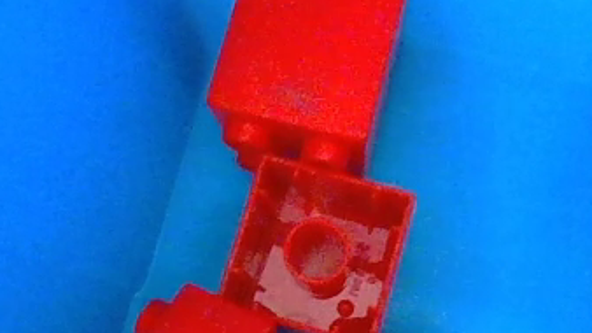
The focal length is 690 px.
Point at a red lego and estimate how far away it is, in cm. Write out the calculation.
Location: (307, 49)
Opposite edges: (224, 36), (385, 77)
Apparent size = √((385 − 224)² + (77 − 36)²) = 166 px
Physical size ≈ 3.2 cm
Depth = focal length × physical size ÷ apparent size = 690 × 3.2 ÷ 166 = 13.3 cm
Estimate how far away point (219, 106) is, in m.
0.129
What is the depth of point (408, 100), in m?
0.160
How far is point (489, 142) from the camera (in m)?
0.159
